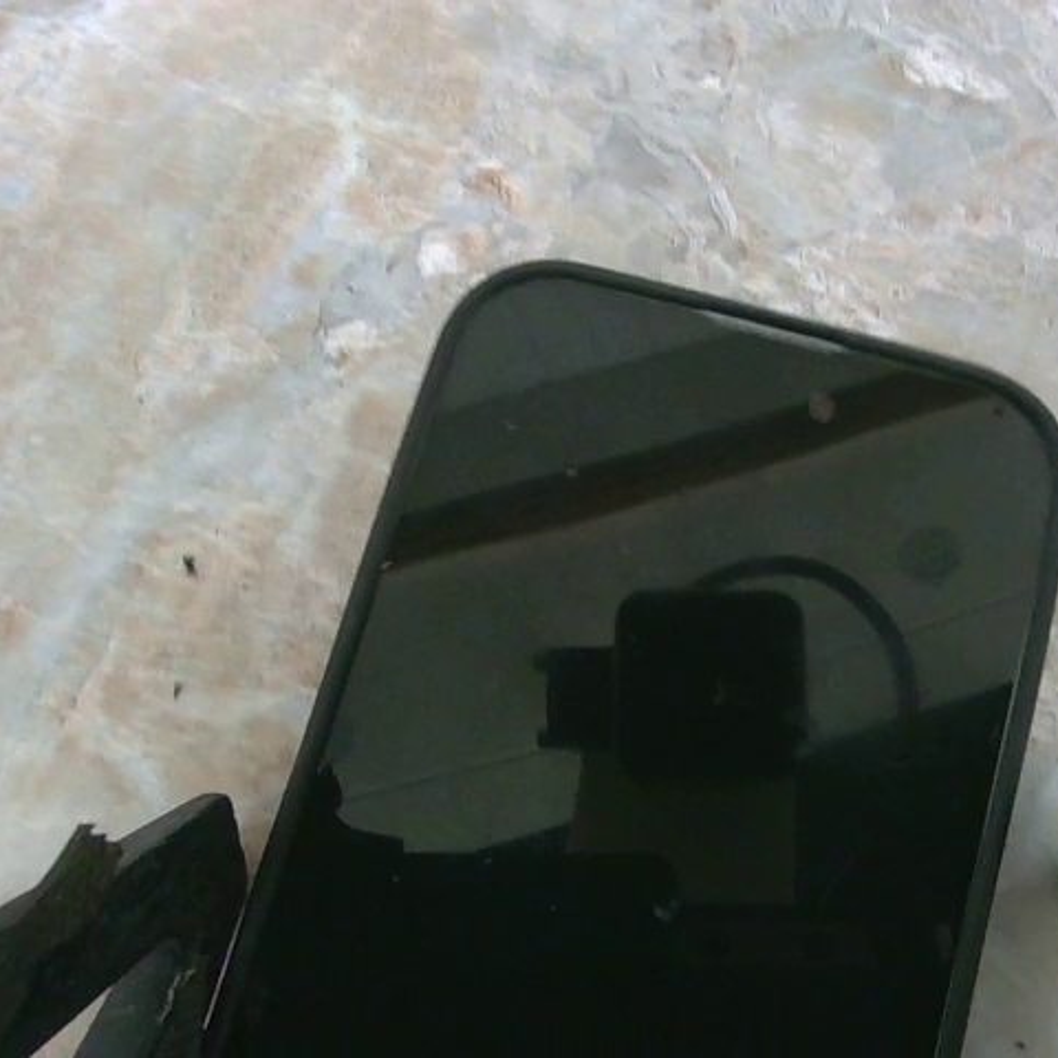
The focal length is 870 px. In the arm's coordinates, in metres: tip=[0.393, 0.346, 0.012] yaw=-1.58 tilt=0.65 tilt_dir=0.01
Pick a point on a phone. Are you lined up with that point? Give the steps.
Phone: pixel (655, 781)
Going straight down, the gripper lands at: (659, 843)
Error right in the image ≈ 0.000 m
Error up in the image ≈ 0.006 m
Image right, in the arm's axes = (cos(yaw), sin(yaw)) = (cos(-1.58), sin(-1.58)) = (-0.009, -1.000)
Image up, in the arm's axes = (-sin(yaw), cos(yaw)) = (1.000, -0.009)
Move = error right * image right + error up * image up = 0.000 * (-0.009, -1.000) + 0.006 * (1.000, -0.009) = (0.006, 0.000) m
Target = tip + move = (0.393, 0.346) + (0.006, 0.000) = (0.399, 0.346) m
Distance to move = sqrt(0.006^2 + 0.000^2) = 0.006 m
Lined up (within 0.02 m)? 0.006 < 0.02, so yes
